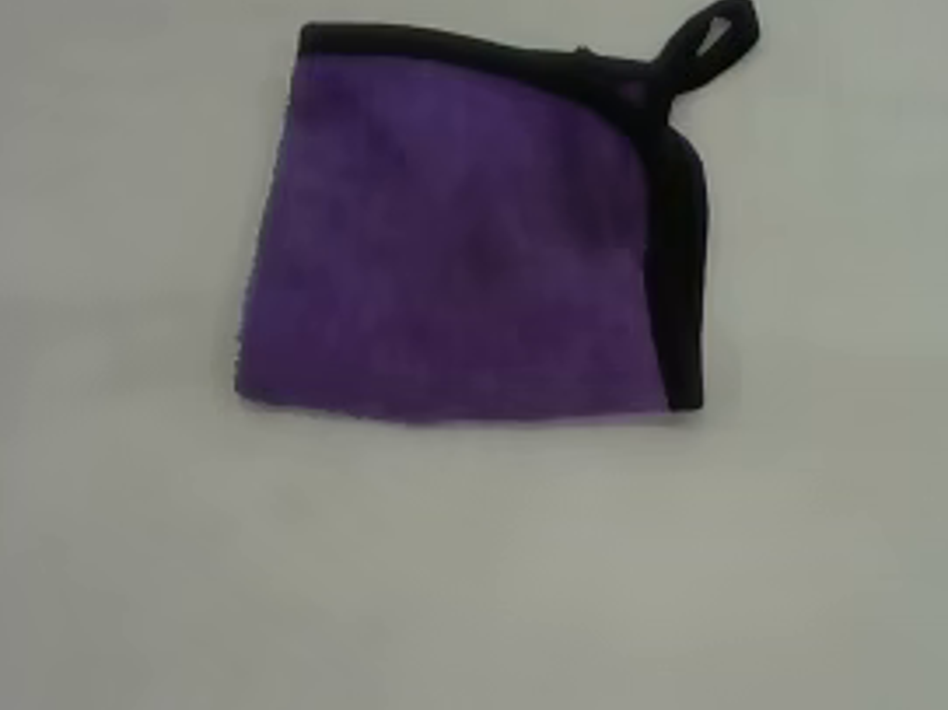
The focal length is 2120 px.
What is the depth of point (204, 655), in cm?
50.5
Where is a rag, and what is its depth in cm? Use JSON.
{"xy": [463, 232], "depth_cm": 55.3}
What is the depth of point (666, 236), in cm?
55.7
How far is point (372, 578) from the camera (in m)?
0.516
